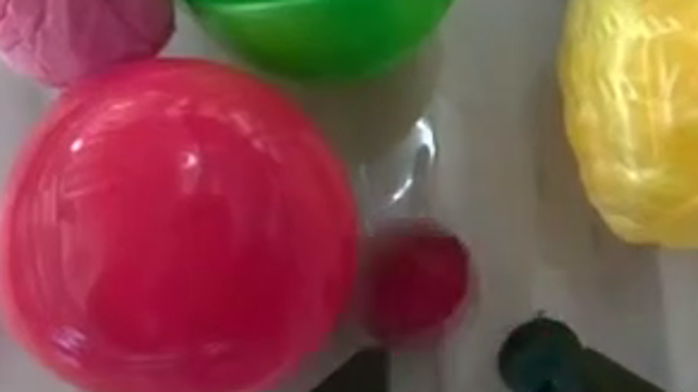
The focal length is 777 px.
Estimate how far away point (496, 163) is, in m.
0.160
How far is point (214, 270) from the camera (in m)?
0.104
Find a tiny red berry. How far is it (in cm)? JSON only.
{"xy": [414, 283], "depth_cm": 14.3}
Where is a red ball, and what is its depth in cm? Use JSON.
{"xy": [170, 230], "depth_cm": 10.3}
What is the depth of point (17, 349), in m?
0.150
